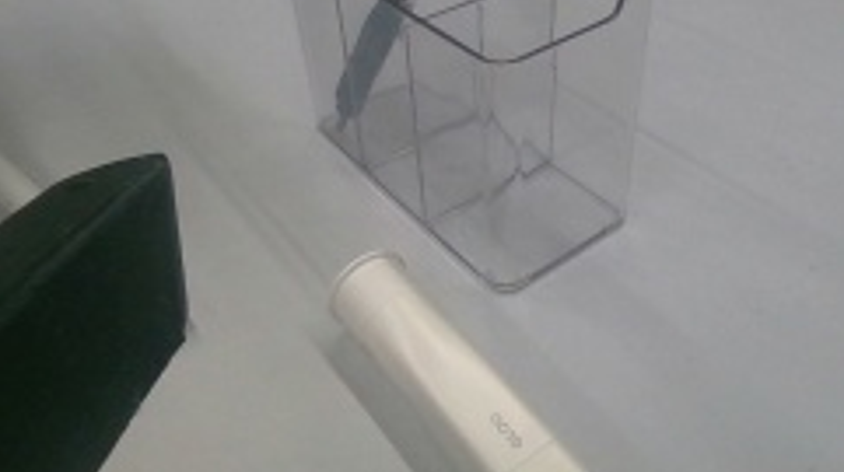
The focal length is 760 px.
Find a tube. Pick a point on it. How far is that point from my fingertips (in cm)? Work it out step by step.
Where the fingertips would meet: at (518, 176), depth ≈ 11.2 cm
Tube: at (464, 414), depth ≈ 18.5 cm
Ahead = object depth - fingertip depth = 18.5 - 11.2 = 7.3 cm
Right of the fingertips ≈ -0.7 cm
Down from the fingertips ≈ 6.2 cm
Total distance = √(ahead² + right² + down²) = √(7.3² + (-0.7)² + 6.2²) = 9.6 cm
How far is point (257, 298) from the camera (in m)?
0.246
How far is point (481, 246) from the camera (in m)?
0.238
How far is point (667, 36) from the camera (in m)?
0.373
